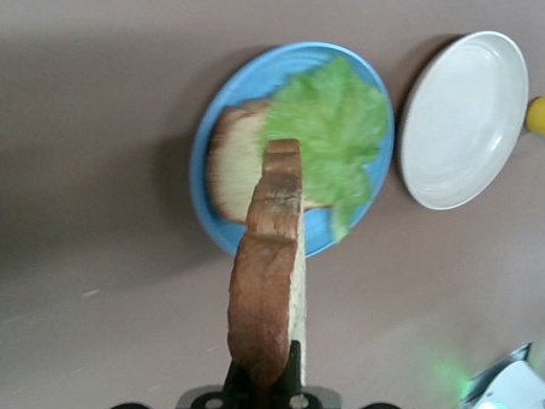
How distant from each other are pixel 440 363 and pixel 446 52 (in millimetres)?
504

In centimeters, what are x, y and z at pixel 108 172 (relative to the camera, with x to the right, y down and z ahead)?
(-12.0, -2.4, 34.8)

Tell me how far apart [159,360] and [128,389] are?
0.120 feet

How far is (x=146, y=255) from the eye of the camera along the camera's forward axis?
1.281 feet

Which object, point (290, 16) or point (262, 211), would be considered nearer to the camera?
point (262, 211)

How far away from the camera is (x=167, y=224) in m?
0.390

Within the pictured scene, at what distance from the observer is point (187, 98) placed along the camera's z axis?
355 millimetres

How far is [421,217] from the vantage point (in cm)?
55.9

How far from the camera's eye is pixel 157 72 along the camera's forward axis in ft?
1.105

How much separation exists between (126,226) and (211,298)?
0.116 m

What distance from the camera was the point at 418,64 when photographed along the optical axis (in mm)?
459

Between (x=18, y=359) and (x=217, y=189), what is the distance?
19.9cm

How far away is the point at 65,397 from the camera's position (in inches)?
15.88

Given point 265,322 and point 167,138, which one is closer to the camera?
point 265,322

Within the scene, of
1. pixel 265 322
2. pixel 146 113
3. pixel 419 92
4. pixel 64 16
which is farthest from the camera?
pixel 419 92

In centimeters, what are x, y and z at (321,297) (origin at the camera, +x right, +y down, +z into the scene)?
(5.6, 10.4, 52.3)

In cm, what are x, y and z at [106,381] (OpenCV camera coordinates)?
(-14.5, 15.5, 41.8)

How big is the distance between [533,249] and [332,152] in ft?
1.669

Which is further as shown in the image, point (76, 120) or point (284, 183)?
point (76, 120)

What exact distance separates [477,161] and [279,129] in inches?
11.74

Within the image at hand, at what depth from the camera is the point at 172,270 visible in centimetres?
40.9

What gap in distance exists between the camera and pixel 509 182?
0.631 m

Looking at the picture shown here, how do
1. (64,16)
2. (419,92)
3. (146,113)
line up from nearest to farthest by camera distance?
(64,16) < (146,113) < (419,92)
